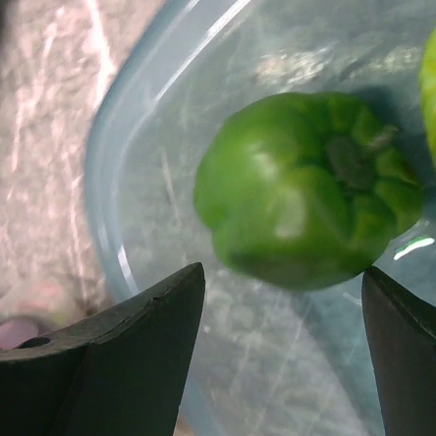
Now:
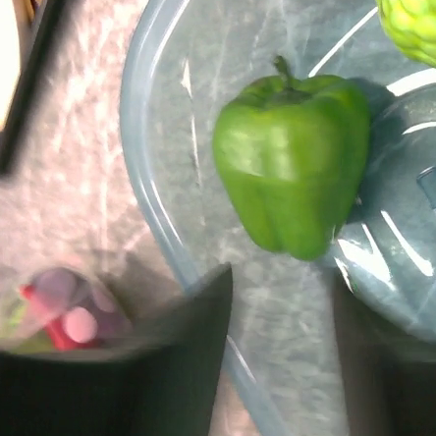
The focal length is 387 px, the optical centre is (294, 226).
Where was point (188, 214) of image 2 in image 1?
[166, 251]
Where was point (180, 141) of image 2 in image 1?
[152, 174]
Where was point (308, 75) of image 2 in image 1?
hidden
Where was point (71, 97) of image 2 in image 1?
[21, 111]
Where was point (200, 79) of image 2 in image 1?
[167, 104]
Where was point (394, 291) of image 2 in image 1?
hidden
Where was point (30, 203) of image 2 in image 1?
out of view
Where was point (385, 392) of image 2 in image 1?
on the gripper
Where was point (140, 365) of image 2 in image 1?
on the gripper
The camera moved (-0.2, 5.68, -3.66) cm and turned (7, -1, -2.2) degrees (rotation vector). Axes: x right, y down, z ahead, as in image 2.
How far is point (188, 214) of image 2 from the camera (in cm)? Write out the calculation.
In image 1: (166, 251)
Lens distortion: small
With the camera's turn undone = (166, 251) rotated by (-7, 1, 2.2) degrees = (170, 294)
Shift in y = 294 − 214 = 80 px
Pixels from centre = 294 − 226 = 68 px
Depth = (focal length × move down − pixels from centre × move ahead) / shift = (387 × 5.68 − 68 × (-3.66)) / 80 = (2198.16 − (-248.88)) / 80 = 2447.04 / 80 = 30.6 cm
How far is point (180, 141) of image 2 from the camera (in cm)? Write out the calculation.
In image 1: (152, 174)
Lens distortion: small
With the camera's turn undone = (152, 174) rotated by (-7, 1, 2.2) degrees = (162, 217)
Shift in y = 217 − 141 = 76 px
Pixels from centre = 217 − 226 = -9 px
Depth = (focal length × move down − pixels from centre × move ahead) / shift = (387 × 5.68 − (-9) × (-3.66)) / 76 = (2198.16 − 32.94) / 76 = 2165.22 / 76 = 28.5 cm
